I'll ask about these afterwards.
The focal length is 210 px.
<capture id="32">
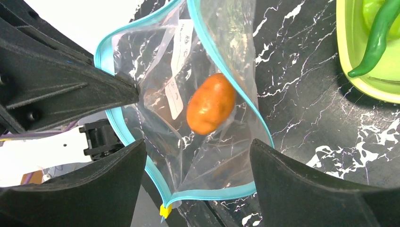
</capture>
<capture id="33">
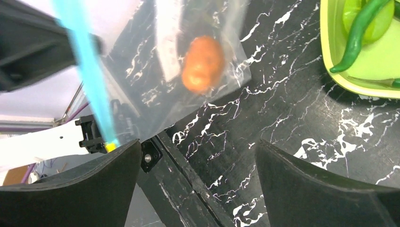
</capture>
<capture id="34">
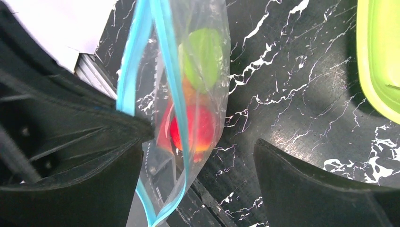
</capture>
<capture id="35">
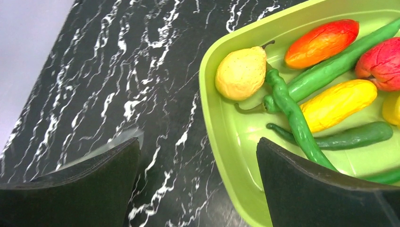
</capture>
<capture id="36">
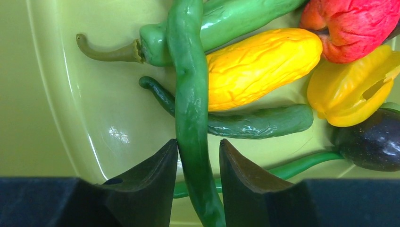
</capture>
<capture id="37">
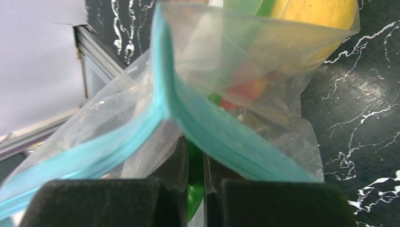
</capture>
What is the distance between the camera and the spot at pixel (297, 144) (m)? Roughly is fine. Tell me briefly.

Its depth is about 0.26m.

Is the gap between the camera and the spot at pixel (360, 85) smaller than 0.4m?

Yep

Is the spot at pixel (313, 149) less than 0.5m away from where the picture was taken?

Yep

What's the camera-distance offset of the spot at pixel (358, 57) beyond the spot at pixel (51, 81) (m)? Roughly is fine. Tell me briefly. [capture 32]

It's 0.12m farther away.

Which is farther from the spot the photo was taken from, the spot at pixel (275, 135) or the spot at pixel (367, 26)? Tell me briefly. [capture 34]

The spot at pixel (275, 135) is further away.

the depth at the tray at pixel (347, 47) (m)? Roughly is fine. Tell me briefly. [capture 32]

0.24m, roughly.

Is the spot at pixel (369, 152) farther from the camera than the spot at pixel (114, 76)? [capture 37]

Nope

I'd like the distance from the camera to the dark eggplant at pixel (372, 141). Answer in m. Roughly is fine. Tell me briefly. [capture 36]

I'd say 0.19m.

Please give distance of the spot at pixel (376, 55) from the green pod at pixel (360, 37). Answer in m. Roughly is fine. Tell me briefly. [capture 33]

Roughly 0.07m.

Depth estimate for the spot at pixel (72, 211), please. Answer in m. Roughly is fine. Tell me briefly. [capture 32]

About 0.06m from the camera.

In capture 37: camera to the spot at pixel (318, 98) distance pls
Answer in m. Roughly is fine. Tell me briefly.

Roughly 0.22m from the viewpoint.

